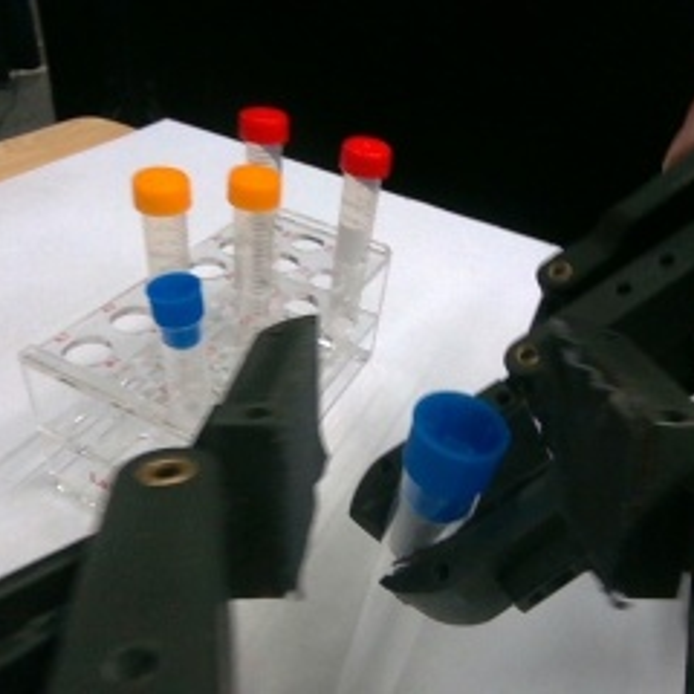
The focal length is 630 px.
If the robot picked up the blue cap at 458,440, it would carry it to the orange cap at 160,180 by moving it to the left in the frame.
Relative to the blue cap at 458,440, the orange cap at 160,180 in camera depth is farther.
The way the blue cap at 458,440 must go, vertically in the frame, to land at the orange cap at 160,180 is up.
